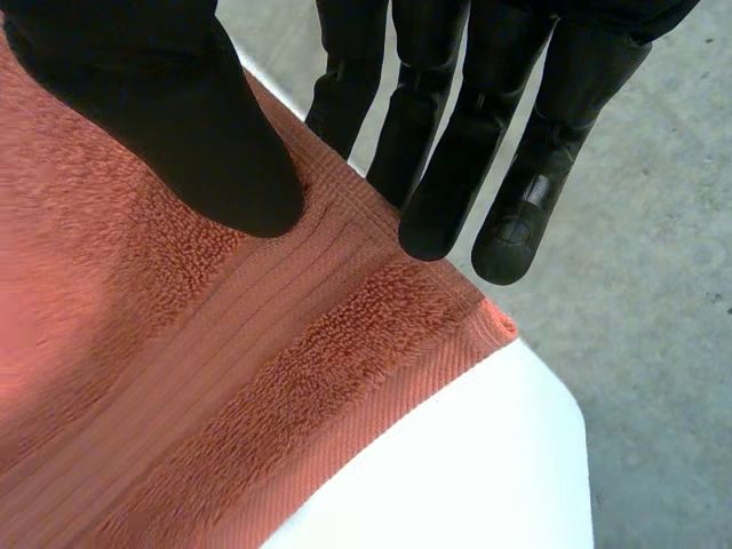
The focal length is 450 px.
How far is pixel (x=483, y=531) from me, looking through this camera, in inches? Looks like 12.8 inches.
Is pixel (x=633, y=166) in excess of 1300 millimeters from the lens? no
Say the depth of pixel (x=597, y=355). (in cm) About 59.8 centimeters from the camera.
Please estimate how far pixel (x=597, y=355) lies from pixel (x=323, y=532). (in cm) Best guess: 49.0 centimeters.
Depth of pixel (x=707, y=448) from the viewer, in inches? Depth: 22.9 inches.
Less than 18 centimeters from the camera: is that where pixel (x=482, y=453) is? no
